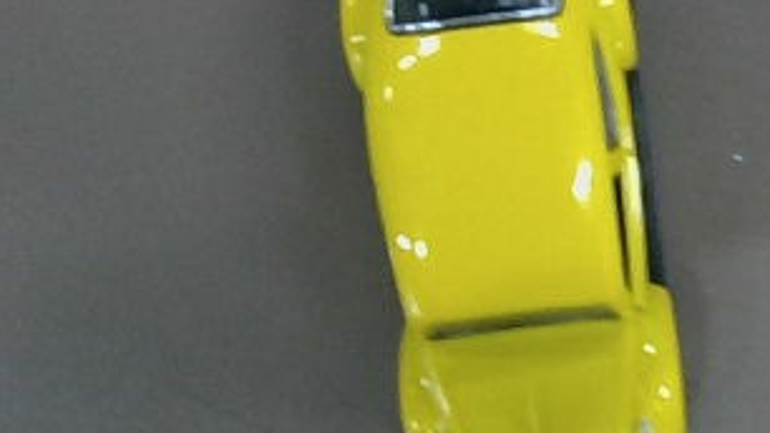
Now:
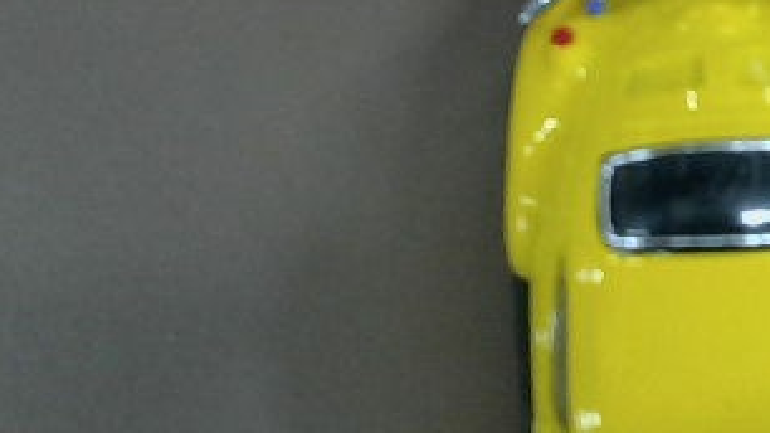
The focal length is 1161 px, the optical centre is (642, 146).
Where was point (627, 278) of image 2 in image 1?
[403, 50]
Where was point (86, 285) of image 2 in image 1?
[74, 154]
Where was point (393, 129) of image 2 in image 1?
[278, 19]
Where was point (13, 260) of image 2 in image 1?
[23, 140]
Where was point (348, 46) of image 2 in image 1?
out of view
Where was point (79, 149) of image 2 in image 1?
[64, 54]
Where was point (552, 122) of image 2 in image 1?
out of view
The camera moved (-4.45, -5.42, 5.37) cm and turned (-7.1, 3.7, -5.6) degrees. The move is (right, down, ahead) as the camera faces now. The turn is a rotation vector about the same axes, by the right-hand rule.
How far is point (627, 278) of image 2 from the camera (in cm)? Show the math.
In image 1: (403, 50)
Lens distortion: small
With the camera's turn undone = (403, 50) rotated by (7.1, -3.7, 5.6) degrees = (336, -127)
Disparity in y = -127 - 278 = -405 px
Pixels from centre = -127 - 146 = -273 px
Depth = (focal length * move down - pixels from centre * move ahead) / disparity = (1161 * (-5.42) - (-273) * 5.37) / (-405) = (-6292.62 - (-1466.01)) / (-405) = -4826.61 / (-405) = 11.9 cm
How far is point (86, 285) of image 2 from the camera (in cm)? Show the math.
In image 1: (74, 154)
Lens distortion: small
With the camera's turn undone = (74, 154) rotated by (7.1, -3.7, 5.6) degrees = (-19, -55)
Disparity in y = -55 - 285 = -340 px
Pixels from centre = -55 - 146 = -201 px
Depth = (focal length * move down - pixels from centre * move ahead) / disparity = (1161 * (-5.42) - (-201) * 5.37) / (-340) = (-6292.62 - (-1079.37)) / (-340) = -5213.25 / (-340) = 15.3 cm
